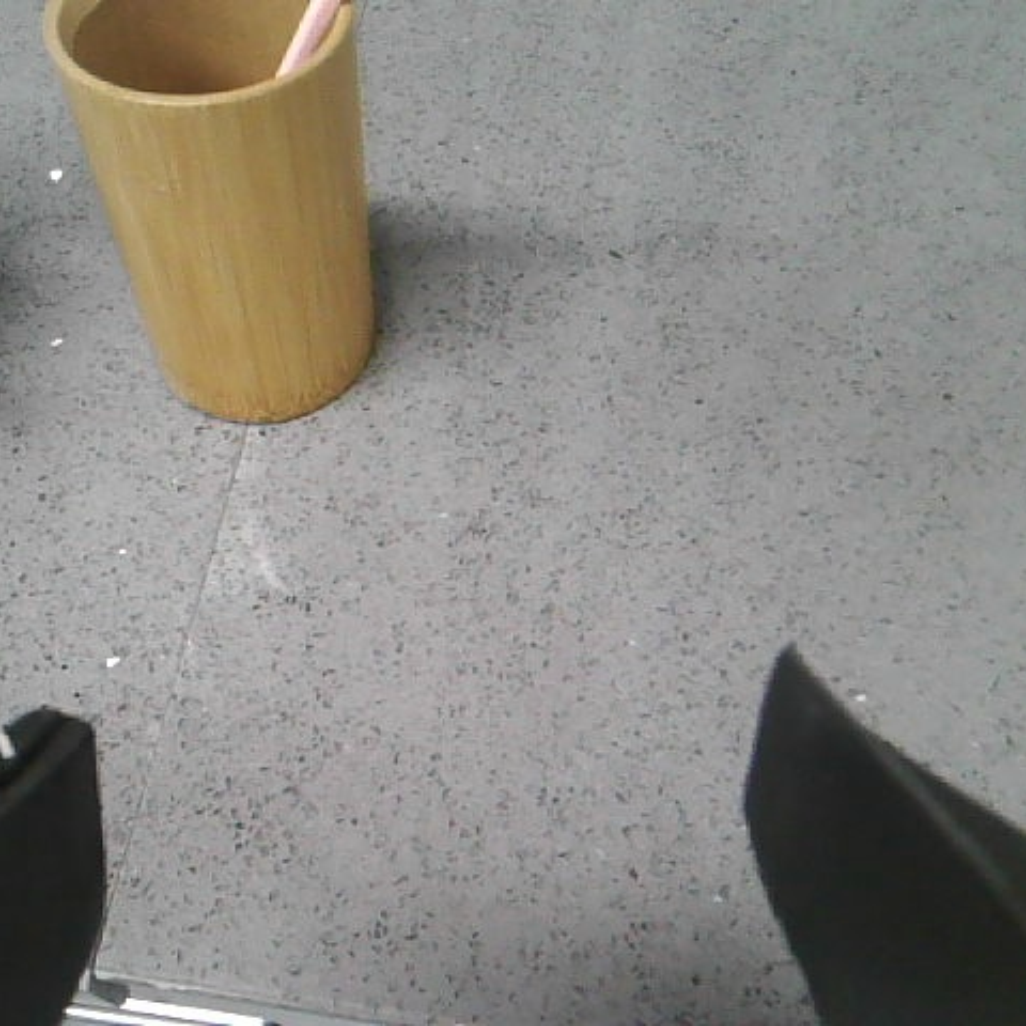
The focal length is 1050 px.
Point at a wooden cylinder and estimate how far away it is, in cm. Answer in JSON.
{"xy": [225, 165], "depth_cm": 27.5}
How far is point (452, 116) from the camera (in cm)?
45.5
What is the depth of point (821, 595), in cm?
32.4
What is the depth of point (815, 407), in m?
0.36
